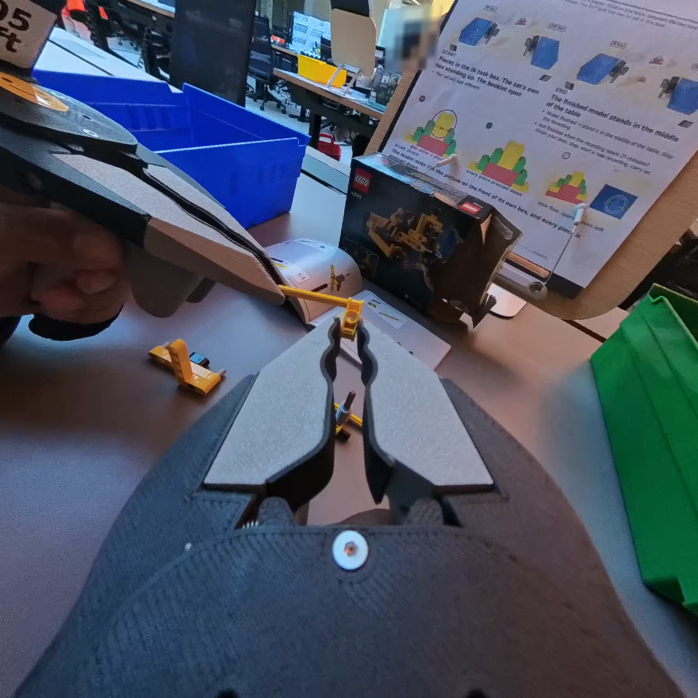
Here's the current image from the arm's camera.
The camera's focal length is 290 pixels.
Q1. Could you check if the spot at pixel <378, 179> is closer to the camera than 19 centimeters?
A1. no

Q2. Could you check if the spot at pixel <224, 483> is closer to the camera than 3.2 centimeters?
A2. no

Q3. Could you check if the spot at pixel <542, 132> is closer to the camera than 80 centimeters?
A3. yes

Q4. Could you check if the spot at pixel <41, 152> is closer to the camera than 7 centimeters?
A4. no

Q5. Could you check if the spot at pixel <594, 119> is closer to the camera than 48 centimeters?
A5. yes

